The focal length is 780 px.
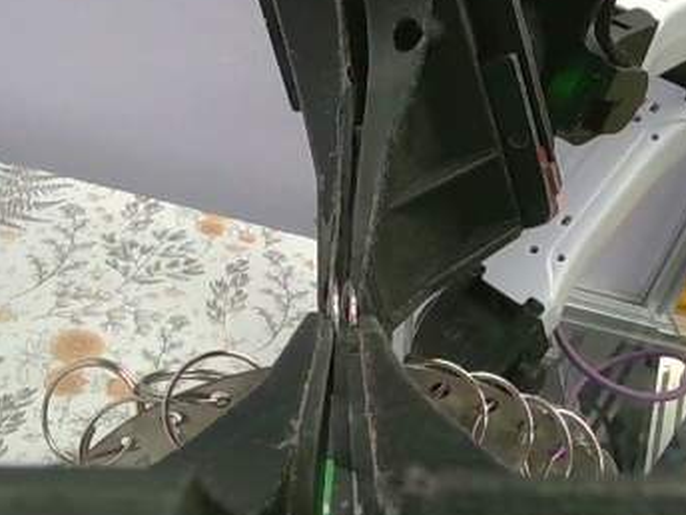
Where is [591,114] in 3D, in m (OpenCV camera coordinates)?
(0.109, -0.063, 0.336)

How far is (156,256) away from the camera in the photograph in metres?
0.728

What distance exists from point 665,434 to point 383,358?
0.654 m

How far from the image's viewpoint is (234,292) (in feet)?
2.322

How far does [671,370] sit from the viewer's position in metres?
0.789

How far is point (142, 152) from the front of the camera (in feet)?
2.750

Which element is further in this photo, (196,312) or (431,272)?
(196,312)

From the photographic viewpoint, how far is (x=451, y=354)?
513 millimetres

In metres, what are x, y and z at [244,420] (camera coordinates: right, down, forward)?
(-0.012, 0.019, 0.093)

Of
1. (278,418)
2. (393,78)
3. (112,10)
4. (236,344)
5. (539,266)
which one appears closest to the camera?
(278,418)

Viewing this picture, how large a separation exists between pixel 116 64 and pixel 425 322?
1.505 ft

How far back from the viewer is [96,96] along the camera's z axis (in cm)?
81.1

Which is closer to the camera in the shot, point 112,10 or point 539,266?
point 539,266

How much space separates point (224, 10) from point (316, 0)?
0.581 metres

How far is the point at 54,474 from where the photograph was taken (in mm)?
34

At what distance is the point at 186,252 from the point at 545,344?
37.2cm

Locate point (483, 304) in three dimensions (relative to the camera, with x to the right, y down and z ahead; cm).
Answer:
(9.3, 3.1, 51.3)

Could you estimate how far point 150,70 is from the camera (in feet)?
2.595

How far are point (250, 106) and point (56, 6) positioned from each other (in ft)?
0.704

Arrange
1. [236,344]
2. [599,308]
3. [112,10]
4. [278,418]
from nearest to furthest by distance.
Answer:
[278,418] → [236,344] → [112,10] → [599,308]

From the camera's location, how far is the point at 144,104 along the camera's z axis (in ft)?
2.657

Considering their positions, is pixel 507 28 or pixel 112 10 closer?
pixel 507 28

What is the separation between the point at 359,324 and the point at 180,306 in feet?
1.826
